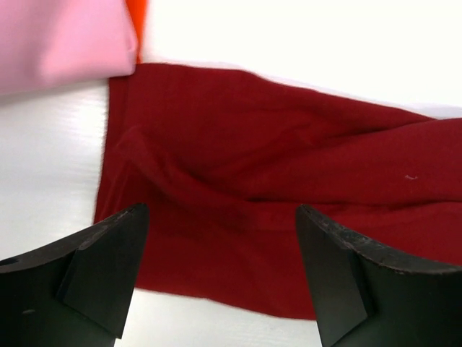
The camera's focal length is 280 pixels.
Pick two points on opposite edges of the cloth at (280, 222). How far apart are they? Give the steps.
Actual size ≈ 18.0 cm
Opposite edges: (270, 314), (295, 87)
Size in pixels = √((295 − 270)² + (314 − 87)²) = 228 px
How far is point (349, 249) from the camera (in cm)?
8.4
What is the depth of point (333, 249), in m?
0.096
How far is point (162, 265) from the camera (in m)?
0.208
